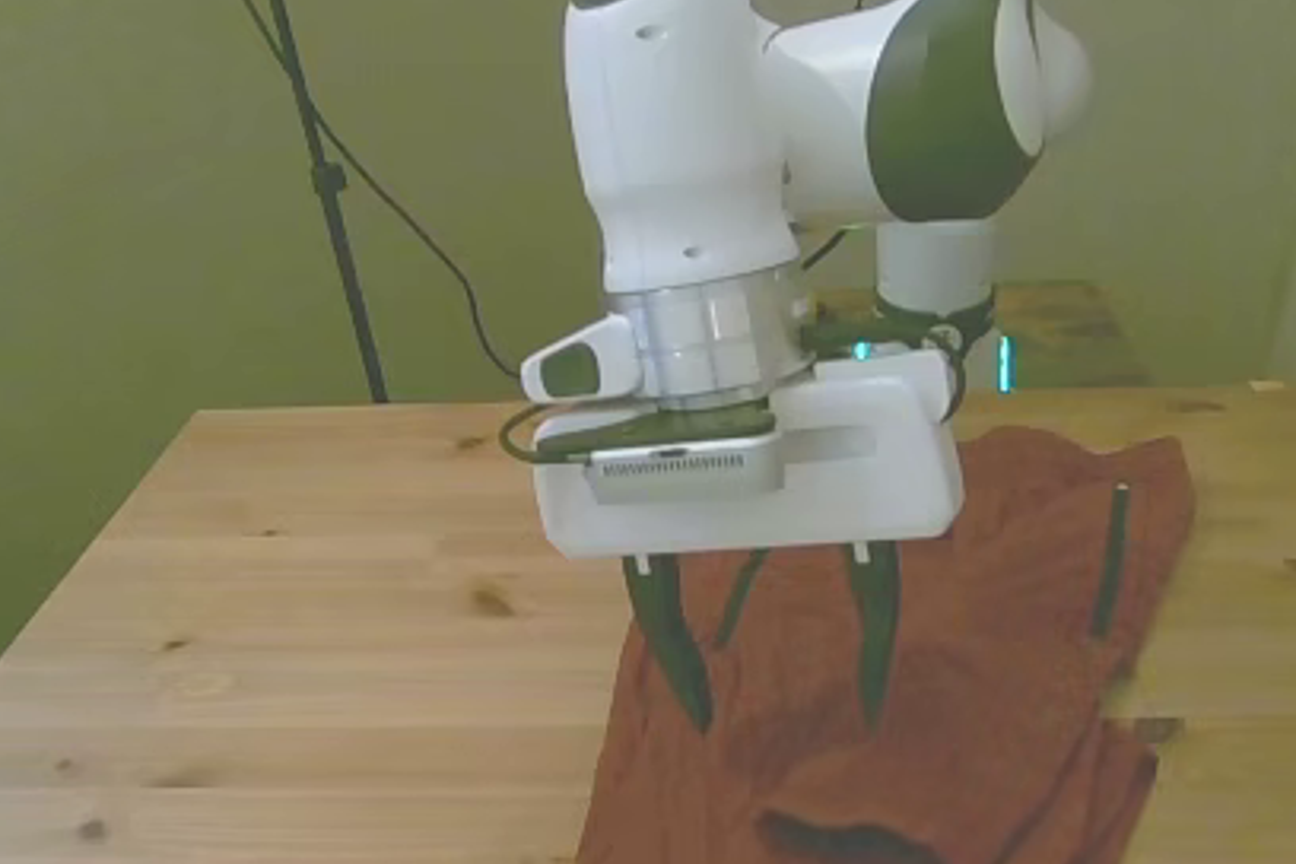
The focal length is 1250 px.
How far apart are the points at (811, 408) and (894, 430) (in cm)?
3.7
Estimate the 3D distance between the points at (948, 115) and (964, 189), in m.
0.033
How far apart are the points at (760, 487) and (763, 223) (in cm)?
11.6
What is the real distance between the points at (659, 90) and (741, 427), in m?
0.147
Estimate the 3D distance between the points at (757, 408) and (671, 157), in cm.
11.3
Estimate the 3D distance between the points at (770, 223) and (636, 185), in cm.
6.0
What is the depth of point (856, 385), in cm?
53.0
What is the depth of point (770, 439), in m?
0.554
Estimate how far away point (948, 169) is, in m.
0.525
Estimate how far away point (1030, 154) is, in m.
0.541
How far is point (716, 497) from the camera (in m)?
0.569
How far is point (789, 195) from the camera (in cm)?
57.1
